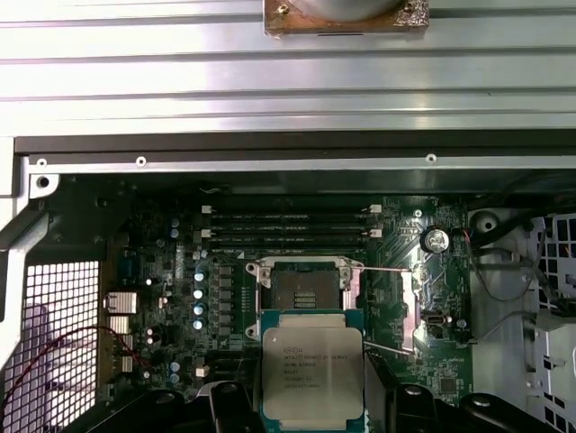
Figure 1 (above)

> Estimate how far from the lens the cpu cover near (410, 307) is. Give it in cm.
30.7
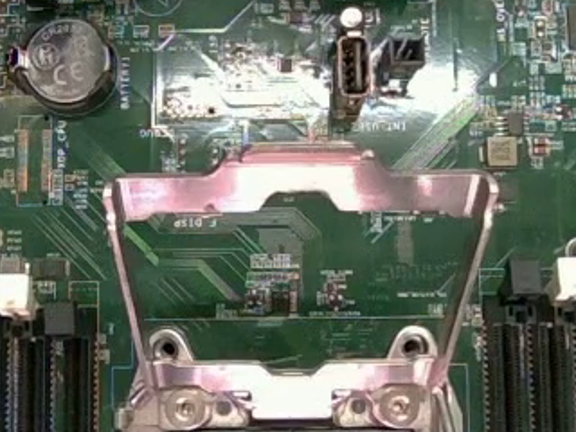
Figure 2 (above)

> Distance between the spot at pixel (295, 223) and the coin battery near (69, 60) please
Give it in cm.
6.4
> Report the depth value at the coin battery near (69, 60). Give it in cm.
16.2
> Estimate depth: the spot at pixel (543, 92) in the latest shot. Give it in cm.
17.1
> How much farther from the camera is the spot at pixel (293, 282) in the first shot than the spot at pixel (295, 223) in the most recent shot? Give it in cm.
14.5
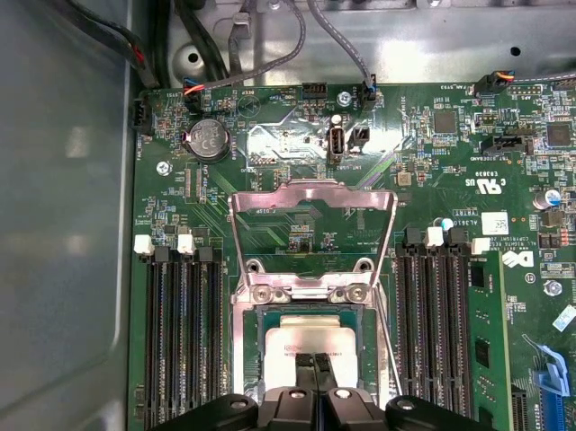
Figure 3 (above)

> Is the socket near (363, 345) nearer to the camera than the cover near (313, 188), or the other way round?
cover
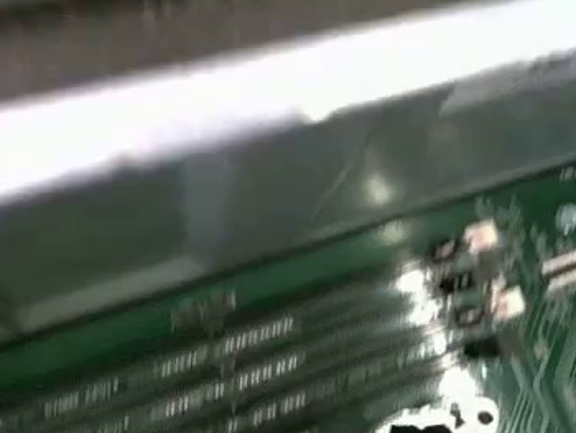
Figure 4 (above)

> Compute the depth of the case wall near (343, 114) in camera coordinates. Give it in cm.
4.3
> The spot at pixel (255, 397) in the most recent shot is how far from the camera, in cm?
17.9
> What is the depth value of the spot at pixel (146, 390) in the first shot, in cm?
30.6
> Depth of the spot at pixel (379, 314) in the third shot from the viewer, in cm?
17.4
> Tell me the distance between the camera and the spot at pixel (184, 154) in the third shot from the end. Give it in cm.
16.6
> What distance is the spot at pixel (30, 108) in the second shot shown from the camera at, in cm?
16.6
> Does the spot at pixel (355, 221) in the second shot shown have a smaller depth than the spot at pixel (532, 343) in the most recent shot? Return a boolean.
True
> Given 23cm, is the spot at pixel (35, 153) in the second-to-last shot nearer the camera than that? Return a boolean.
True
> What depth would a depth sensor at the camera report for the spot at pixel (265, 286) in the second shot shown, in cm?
16.2
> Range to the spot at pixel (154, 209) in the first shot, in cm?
32.1
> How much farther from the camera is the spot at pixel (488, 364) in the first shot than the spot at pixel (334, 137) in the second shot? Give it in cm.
14.7
